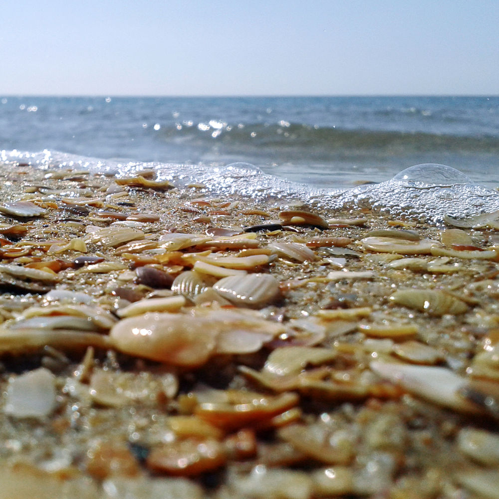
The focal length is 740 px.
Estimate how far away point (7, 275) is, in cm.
15.3
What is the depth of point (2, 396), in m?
0.110
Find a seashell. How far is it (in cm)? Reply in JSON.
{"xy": [187, 334], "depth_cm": 11.8}
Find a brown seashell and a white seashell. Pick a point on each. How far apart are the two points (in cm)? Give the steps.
Brown seashell: at (186, 457), depth ≈ 9.7 cm
White seashell: at (427, 383), depth ≈ 10.8 cm
Difference in the image plane ≈ 3.5 cm
Depth difference = 10.8 − 9.7 = 1.1 cm
Straight-line distance = √(difference in the image plane² + depth difference²) = √(3.5² + 1.1²) = 3.7 cm
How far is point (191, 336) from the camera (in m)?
0.118
